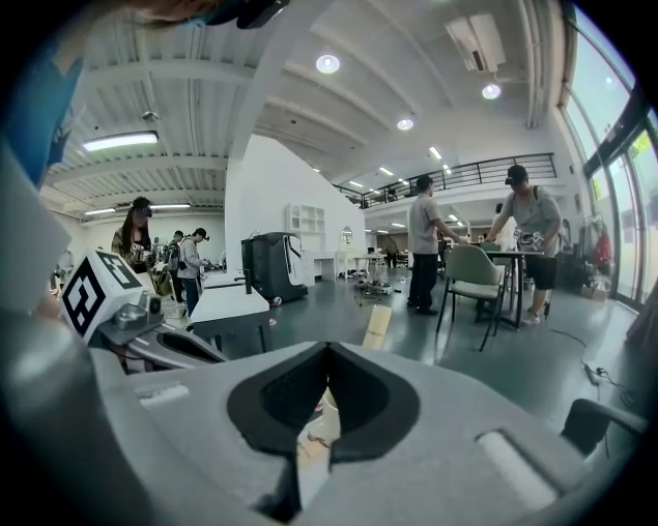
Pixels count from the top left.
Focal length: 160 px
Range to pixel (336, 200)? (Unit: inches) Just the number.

171.9

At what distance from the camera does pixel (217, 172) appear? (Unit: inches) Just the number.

105.2

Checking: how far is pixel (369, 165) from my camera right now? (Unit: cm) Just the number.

673.7

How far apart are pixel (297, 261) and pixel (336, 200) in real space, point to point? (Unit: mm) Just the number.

2781

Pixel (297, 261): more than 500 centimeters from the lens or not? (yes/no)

no

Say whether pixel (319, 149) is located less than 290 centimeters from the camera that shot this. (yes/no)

no

